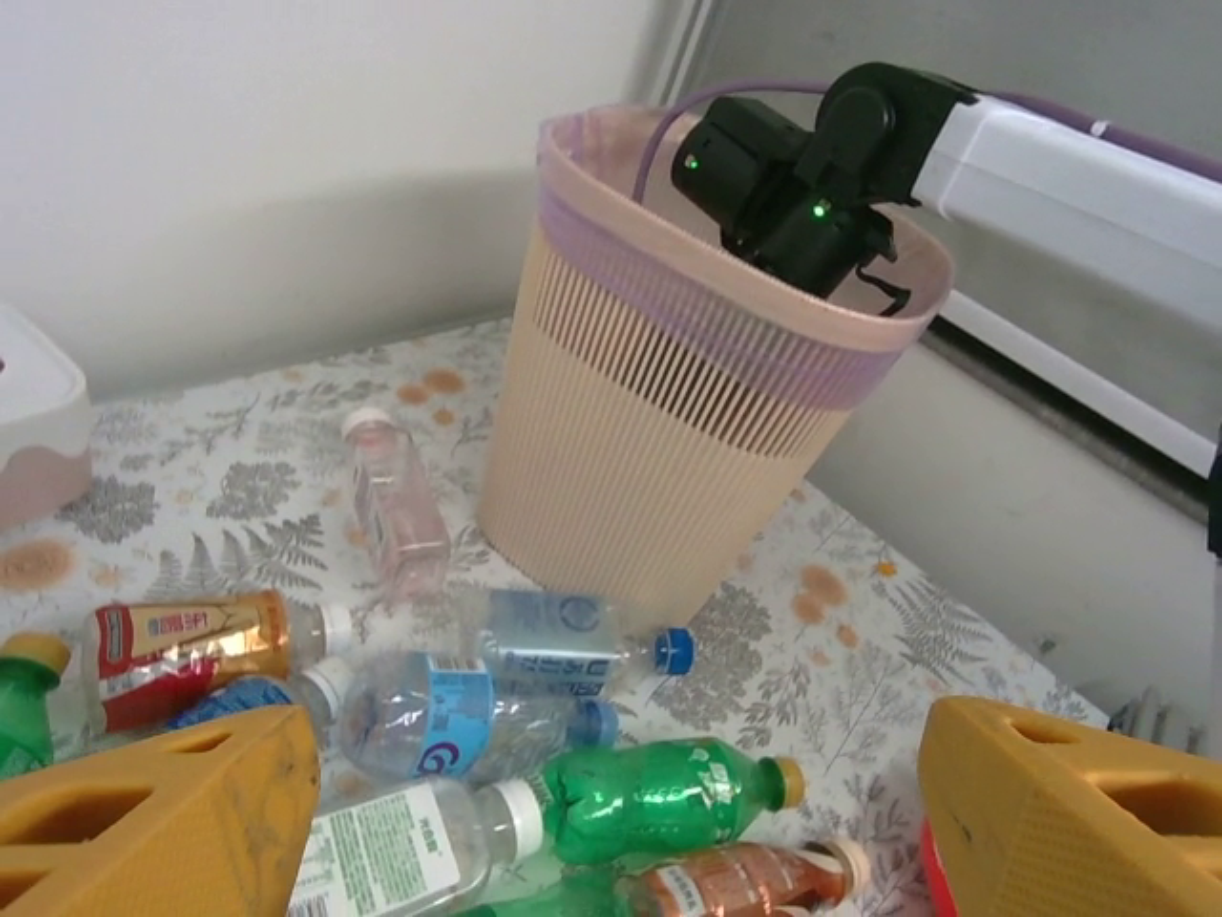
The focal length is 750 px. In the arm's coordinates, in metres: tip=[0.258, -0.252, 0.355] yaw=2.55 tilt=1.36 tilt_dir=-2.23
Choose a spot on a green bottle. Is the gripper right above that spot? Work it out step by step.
Green bottle: pixel (663, 797)
Where the gripper would land: below the image
Offset right in the image ≈ 0.118 m
Offset up in the image ≈ 0.159 m
Image right, in the arm's axes = (cos(yaw), sin(yaw)) = (cos(2.55), sin(2.55)) = (-0.830, 0.558)
Image up, in the arm's axes = (-sin(yaw), cos(yaw)) = (-0.558, -0.830)
Move = offset right * image right + offset up * image up = 0.118 * (-0.830, 0.558) + 0.159 * (-0.558, -0.830) = (-0.187, -0.066) m
New position = tip + move = (0.258, -0.252) + (-0.187, -0.066) = (0.071, -0.318) m
Distance to move = sqrt((-0.187)^2 + (-0.066)^2) = 0.198 m
Lined up (within 0.02 m)? 0.198 >= 0.02, so no
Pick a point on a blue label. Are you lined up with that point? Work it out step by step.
Blue label: pixel (231, 696)
Where the gripper would land: below the image
Offset right in the image ≈ -0.113 m
Offset up in the image ≈ 0.167 m
Image right, in the arm's axes = (cos(yaw), sin(yaw)) = (cos(2.55), sin(2.55)) = (-0.830, 0.558)
Image up, in the arm's axes = (-sin(yaw), cos(yaw)) = (-0.558, -0.830)
Move = offset right * image right + offset up * image up = -0.113 * (-0.830, 0.558) + 0.167 * (-0.558, -0.830) = (0.001, -0.202) m
New position = tip + move = (0.258, -0.252) + (0.001, -0.202) = (0.259, -0.454) m
Distance to move = sqrt(0.001^2 + (-0.202)^2) = 0.202 m
Lined up (within 0.02 m)? 0.202 >= 0.02, so no
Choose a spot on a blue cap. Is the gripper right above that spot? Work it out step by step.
Blue cap: pixel (676, 644)
Where the gripper would land: below the image
Offset right in the image ≈ 0.138 m
Offset up in the image ≈ 0.276 m
Image right, in the arm's axes = (cos(yaw), sin(yaw)) = (cos(2.55), sin(2.55)) = (-0.830, 0.558)
Image up, in the arm's axes = (-sin(yaw), cos(yaw)) = (-0.558, -0.830)
Move = offset right * image right + offset up * image up = 0.138 * (-0.830, 0.558) + 0.276 * (-0.558, -0.830) = (-0.269, -0.152) m
New position = tip + move = (0.258, -0.252) + (-0.269, -0.152) = (-0.011, -0.404) m
Distance to move = sqrt((-0.269)^2 + (-0.152)^2) = 0.309 m
Lined up (within 0.02 m)? 0.309 >= 0.02, so no
